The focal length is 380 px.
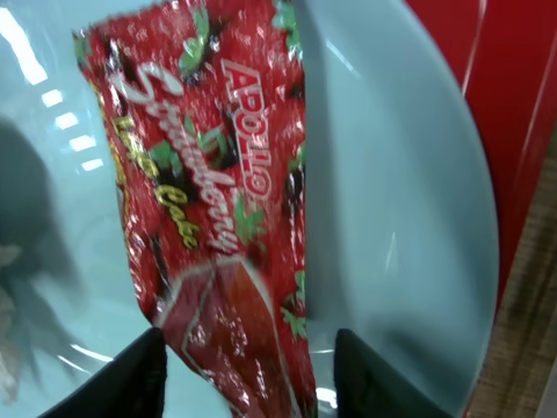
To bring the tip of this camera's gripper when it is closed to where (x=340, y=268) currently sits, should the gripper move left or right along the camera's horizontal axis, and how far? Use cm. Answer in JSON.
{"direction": "right", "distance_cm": 2.4}

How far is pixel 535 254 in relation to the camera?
0.352 ft

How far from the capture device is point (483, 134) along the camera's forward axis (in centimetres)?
9.4

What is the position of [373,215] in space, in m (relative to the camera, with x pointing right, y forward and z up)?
(0.024, 0.098, -0.002)

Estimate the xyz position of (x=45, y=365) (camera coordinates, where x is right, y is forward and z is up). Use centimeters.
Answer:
(-7.2, 11.0, -4.8)

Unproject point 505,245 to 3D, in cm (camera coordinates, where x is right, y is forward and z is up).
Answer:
(5.8, 10.1, -0.9)

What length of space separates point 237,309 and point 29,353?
71 mm

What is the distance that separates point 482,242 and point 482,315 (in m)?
0.017

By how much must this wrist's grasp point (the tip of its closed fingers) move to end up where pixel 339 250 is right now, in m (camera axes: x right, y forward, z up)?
(0.024, 0.008, 0.024)

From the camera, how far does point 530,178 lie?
0.322ft

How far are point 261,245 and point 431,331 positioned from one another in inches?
1.86

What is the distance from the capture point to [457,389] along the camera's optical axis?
0.095 meters

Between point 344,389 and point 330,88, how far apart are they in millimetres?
69

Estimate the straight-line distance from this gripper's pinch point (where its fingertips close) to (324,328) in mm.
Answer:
23

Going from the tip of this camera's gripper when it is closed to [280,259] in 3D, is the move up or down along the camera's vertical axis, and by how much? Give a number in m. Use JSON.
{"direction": "up", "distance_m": 0.022}

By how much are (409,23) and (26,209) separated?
0.109 metres

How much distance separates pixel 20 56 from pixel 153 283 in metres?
0.070

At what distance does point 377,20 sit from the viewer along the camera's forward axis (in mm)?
81

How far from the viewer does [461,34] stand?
92mm

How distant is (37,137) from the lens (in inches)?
3.89

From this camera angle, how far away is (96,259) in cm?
10.5

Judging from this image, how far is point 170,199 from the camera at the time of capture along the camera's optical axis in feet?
0.298
